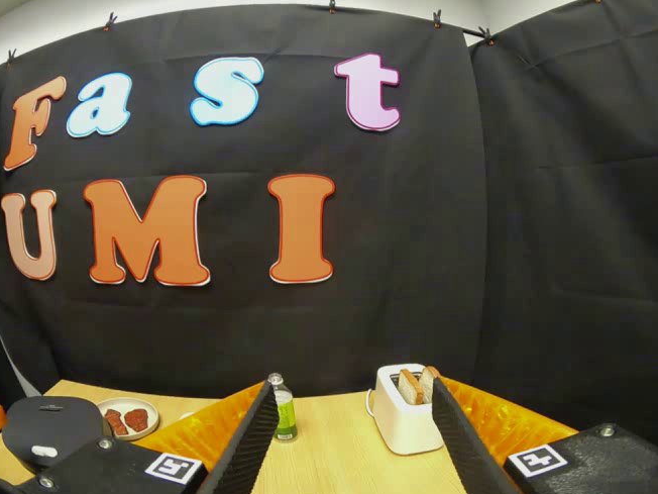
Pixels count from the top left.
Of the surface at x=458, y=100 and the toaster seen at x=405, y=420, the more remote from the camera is the surface at x=458, y=100.
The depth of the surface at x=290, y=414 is 62 centimeters.
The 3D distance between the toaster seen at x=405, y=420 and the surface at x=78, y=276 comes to 94 centimeters.
